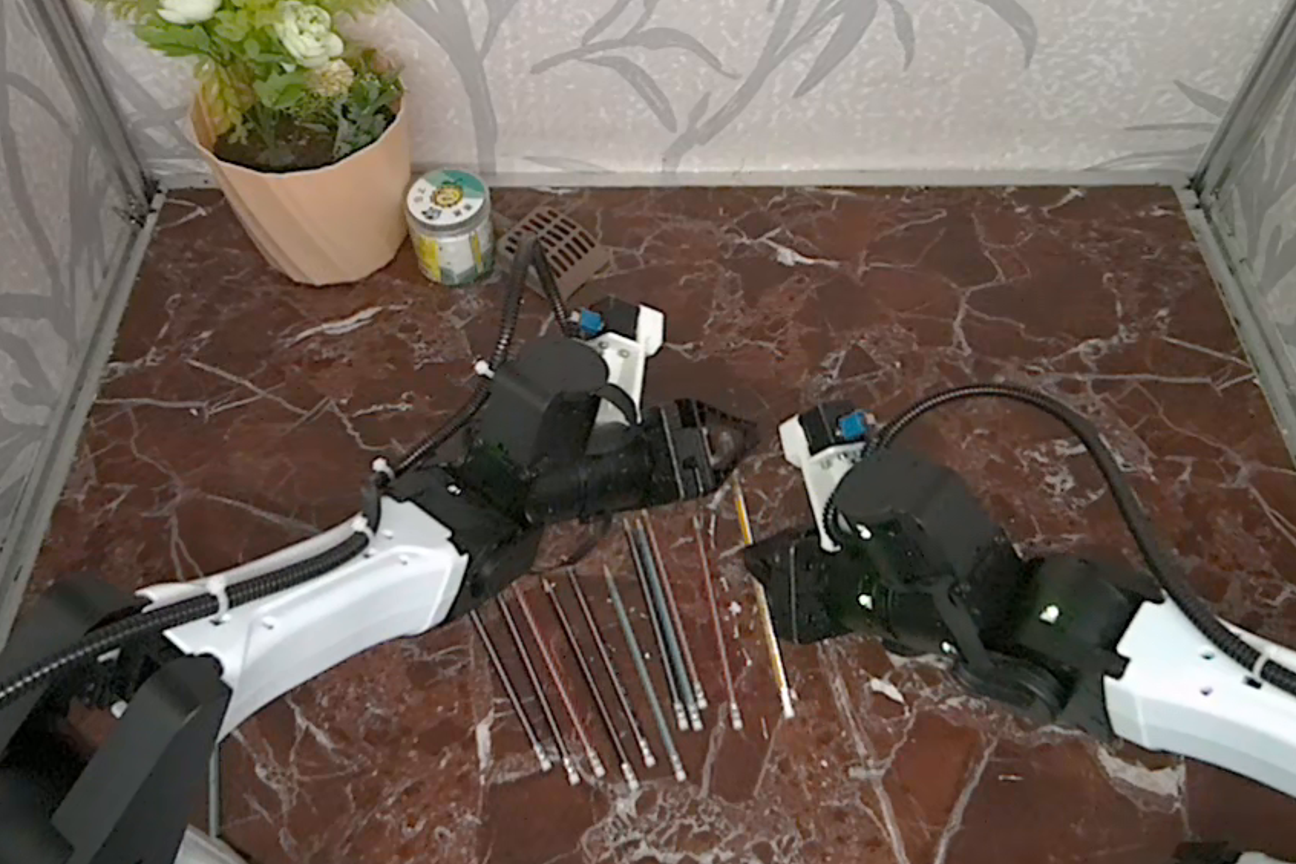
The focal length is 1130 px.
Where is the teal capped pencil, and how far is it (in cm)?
(627, 624), 91.1 cm
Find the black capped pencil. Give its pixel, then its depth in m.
(592, 682), 0.880 m
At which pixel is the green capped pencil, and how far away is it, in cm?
(648, 544), 95.3 cm
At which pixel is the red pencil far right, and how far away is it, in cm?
(706, 558), 94.8 cm
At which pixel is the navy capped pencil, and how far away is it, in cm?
(680, 717), 86.2 cm
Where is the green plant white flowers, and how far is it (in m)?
(284, 75), 0.998 m
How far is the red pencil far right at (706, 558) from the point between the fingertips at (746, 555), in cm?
15.1
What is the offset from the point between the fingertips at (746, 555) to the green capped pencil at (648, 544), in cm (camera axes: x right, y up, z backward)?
-6.7, -2.8, -15.0
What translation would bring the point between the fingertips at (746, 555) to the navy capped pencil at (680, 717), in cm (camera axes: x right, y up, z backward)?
-4.4, -13.9, -5.9
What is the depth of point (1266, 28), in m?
1.126
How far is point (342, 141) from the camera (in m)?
1.057
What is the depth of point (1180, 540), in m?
0.966
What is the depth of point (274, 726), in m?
0.866
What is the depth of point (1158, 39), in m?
1.138
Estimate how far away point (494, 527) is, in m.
0.642
